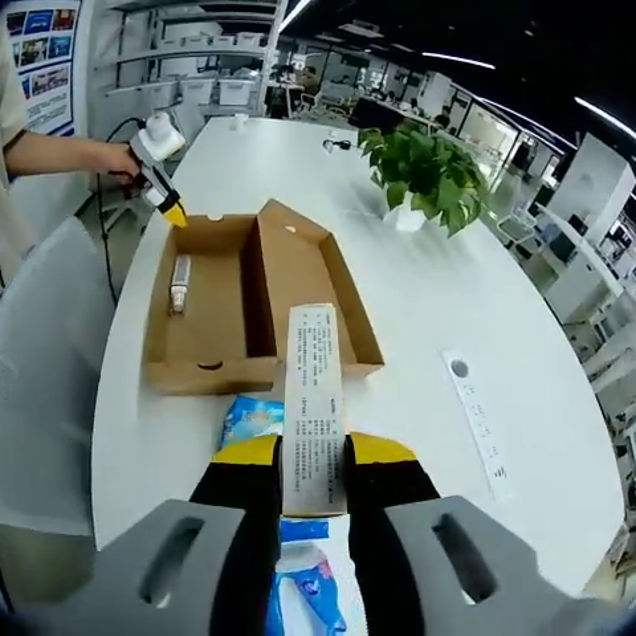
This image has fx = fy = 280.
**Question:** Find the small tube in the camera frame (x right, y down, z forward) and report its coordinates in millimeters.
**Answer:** (-222, -51, 412)

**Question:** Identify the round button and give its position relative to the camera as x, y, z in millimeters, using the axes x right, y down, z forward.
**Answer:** (269, 104, 461)

